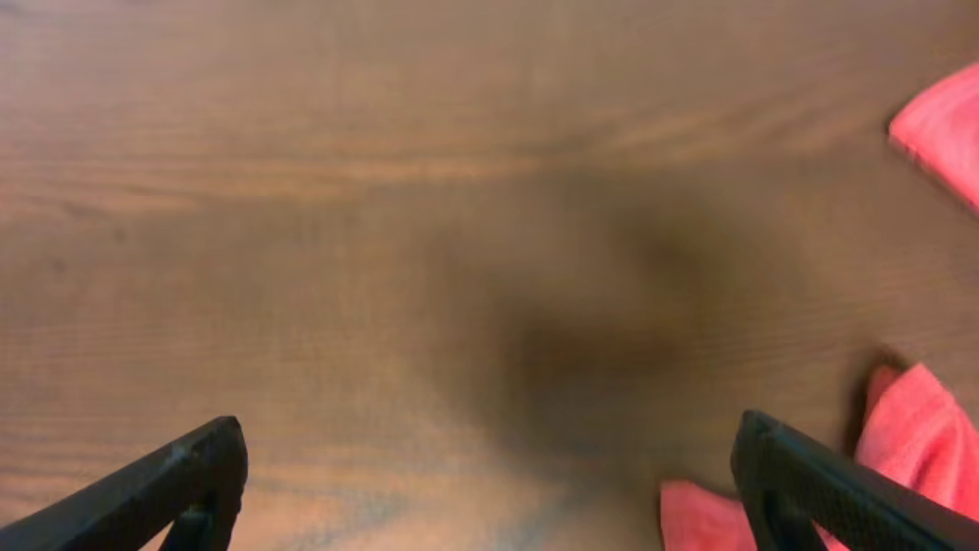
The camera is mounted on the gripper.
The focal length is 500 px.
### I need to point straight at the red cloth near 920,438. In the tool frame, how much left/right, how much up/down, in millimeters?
Move the gripper 191 mm right and 84 mm down.

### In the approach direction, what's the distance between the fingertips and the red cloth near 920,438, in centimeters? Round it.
10 cm forward.

